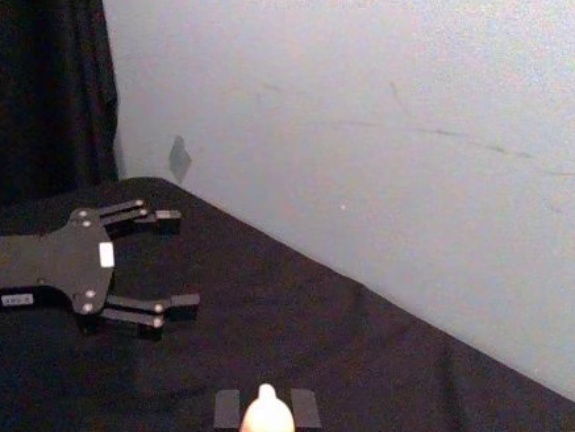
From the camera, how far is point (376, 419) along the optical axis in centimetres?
38.3

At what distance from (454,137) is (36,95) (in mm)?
742

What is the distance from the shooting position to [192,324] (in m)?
0.48

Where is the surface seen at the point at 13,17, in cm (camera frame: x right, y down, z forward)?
(-45.0, -32.7, 82.6)

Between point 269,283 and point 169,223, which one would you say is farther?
point 269,283

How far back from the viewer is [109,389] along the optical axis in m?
0.40

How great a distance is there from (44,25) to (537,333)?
850 millimetres

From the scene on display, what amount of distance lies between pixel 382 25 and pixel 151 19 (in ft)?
1.37

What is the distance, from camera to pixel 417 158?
47.7cm

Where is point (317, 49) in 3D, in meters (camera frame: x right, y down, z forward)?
(0.029, -0.167, 0.533)

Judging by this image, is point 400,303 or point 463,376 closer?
point 463,376

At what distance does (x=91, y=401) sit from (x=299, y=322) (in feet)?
0.66

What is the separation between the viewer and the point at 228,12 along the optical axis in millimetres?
621

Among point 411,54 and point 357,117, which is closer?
point 411,54

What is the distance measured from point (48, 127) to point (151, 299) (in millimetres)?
552

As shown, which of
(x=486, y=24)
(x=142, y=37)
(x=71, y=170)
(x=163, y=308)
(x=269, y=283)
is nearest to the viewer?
(x=163, y=308)

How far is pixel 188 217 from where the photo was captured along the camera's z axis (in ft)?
2.32

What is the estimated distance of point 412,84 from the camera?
46.2 cm

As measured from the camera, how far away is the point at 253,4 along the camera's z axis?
0.59 meters

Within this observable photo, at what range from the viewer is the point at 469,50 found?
1.374ft

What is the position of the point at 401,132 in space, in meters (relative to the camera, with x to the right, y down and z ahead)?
(0.102, -0.075, 0.483)

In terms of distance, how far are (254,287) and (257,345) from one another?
98 millimetres

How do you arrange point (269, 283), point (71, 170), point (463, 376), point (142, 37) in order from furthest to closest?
point (71, 170) → point (142, 37) → point (269, 283) → point (463, 376)
